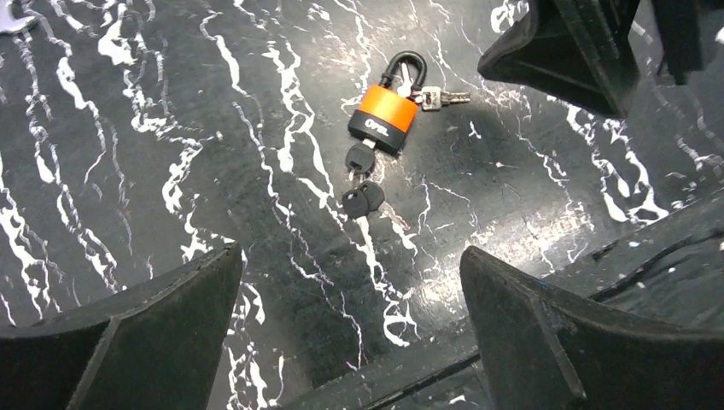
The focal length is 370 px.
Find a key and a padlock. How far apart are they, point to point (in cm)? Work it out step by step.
Key: pixel (433, 98), depth ≈ 30.6 cm
Padlock: pixel (381, 121), depth ≈ 28.9 cm
Offset in the image plane ≈ 5.0 cm
Depth offset = 30.6 − 28.9 = 1.7 cm
Distance = √(offset in the image plane² + depth offset²) = √(5.0² + 1.7²) = 5.3 cm
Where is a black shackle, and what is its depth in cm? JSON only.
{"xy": [411, 55], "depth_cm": 30.6}
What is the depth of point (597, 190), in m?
0.296
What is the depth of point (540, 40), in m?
0.156
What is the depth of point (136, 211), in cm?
32.5
